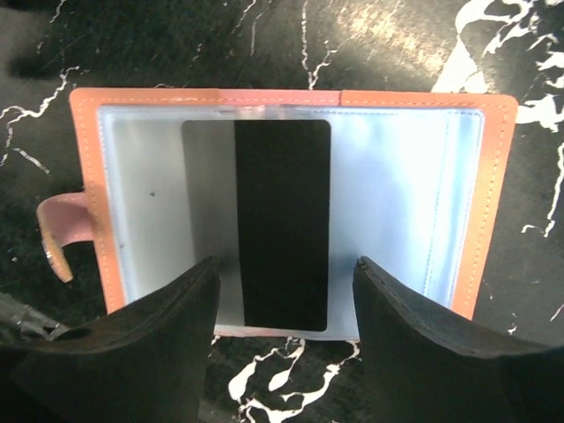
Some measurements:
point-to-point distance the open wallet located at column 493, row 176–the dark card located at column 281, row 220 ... 8.1cm
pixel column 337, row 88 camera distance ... 13.6cm
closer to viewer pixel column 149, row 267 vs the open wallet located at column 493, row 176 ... the open wallet located at column 493, row 176
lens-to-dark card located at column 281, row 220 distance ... 15.2cm
